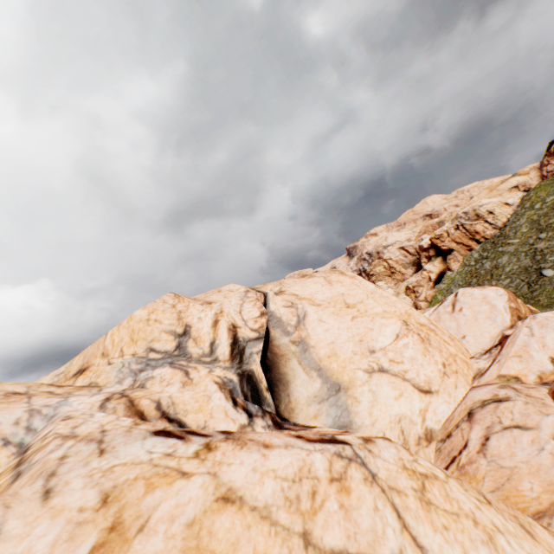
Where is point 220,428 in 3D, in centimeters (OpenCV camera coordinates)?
(-121, 323, 589)

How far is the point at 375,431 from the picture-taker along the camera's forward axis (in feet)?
27.7

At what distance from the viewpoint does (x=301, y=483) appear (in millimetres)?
3748

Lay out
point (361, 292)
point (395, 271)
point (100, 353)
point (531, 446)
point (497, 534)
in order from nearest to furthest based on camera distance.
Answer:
point (497, 534), point (531, 446), point (100, 353), point (361, 292), point (395, 271)

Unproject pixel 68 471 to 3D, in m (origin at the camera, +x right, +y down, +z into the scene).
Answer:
(-2.54, 2.37, 3.38)

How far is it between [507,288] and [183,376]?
3834 centimetres

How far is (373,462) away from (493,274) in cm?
4092

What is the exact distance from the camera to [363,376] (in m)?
9.68

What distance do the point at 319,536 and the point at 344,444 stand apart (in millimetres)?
1677

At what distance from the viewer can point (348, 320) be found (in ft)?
39.1

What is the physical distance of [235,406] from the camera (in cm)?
656

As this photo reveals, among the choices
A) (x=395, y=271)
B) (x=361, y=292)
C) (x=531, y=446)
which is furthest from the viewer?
(x=395, y=271)

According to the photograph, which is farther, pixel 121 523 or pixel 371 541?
pixel 371 541

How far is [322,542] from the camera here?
315 cm

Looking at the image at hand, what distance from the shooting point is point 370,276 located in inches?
2340

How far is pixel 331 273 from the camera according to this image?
637 inches

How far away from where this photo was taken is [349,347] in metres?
10.7

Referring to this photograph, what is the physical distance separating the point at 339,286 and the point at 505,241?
120ft

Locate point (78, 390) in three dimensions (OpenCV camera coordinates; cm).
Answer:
(-445, 255, 621)

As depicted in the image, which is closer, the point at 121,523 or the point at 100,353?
the point at 121,523

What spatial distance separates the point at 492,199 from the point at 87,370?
180ft

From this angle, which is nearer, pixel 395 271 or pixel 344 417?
pixel 344 417

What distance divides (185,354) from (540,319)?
1206 cm
